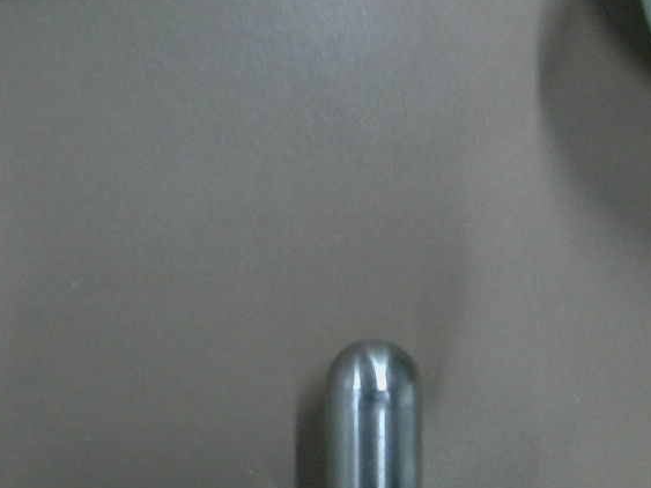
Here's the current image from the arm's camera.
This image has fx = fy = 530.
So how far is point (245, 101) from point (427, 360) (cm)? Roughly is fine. 10
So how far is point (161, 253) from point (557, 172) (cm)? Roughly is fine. 13
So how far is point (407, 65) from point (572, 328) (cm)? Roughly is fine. 10
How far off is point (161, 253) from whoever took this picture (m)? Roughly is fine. 0.16
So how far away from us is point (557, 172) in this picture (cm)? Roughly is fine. 18
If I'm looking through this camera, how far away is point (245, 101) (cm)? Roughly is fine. 16
